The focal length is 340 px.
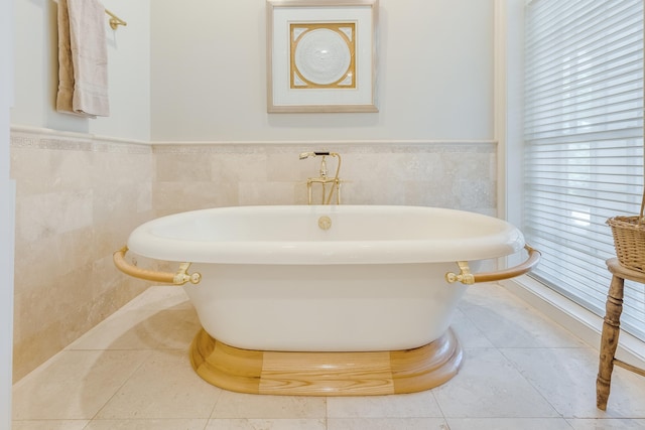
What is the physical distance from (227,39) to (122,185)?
3.68 ft

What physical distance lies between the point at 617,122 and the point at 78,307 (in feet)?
8.24

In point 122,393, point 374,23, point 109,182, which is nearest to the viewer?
point 122,393

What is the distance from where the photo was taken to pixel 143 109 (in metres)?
2.13

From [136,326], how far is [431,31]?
2.42 meters

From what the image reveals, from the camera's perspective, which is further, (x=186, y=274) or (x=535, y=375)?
(x=535, y=375)

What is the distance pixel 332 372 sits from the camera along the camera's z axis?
1.19m

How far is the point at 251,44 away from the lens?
2.18 meters

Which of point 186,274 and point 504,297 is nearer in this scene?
point 186,274

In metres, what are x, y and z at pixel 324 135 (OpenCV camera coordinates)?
(0.01, -0.52, 2.20)

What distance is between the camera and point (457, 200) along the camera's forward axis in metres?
2.23

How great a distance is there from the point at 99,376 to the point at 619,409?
1789 mm

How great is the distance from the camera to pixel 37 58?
4.41 feet

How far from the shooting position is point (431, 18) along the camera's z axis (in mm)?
2172

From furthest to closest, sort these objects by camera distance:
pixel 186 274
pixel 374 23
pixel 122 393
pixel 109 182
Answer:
1. pixel 374 23
2. pixel 109 182
3. pixel 122 393
4. pixel 186 274

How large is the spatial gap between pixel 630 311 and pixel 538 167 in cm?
91

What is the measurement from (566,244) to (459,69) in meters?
1.24

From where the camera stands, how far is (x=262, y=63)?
2182mm

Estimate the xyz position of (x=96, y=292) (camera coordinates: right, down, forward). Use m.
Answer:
(-1.13, 0.39, 1.69)

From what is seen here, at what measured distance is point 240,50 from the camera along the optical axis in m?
2.18

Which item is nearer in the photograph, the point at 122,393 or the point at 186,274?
the point at 186,274

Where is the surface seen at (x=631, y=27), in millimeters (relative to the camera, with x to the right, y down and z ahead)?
(1234, -749, 1354)

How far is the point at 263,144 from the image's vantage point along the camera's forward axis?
7.16ft
